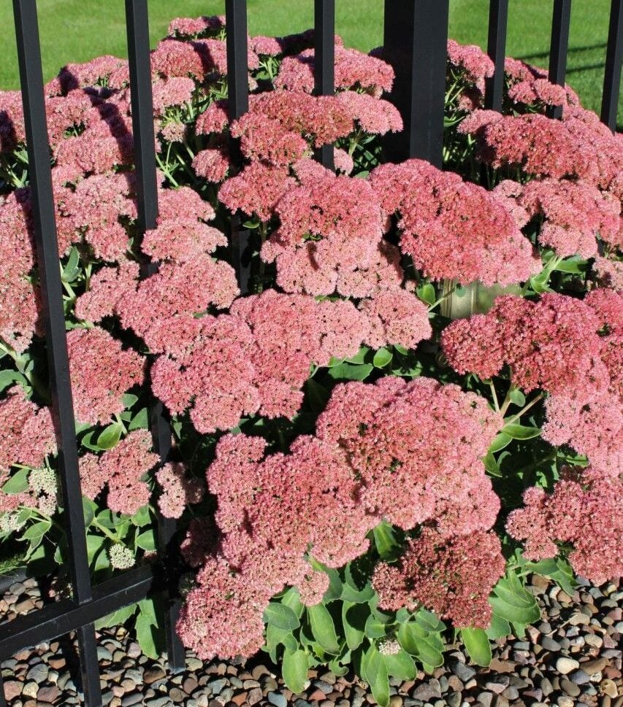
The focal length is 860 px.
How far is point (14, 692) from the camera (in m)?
2.363
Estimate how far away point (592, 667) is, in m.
2.459
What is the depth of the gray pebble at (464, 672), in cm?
238.9
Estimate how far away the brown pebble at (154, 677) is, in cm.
238.9
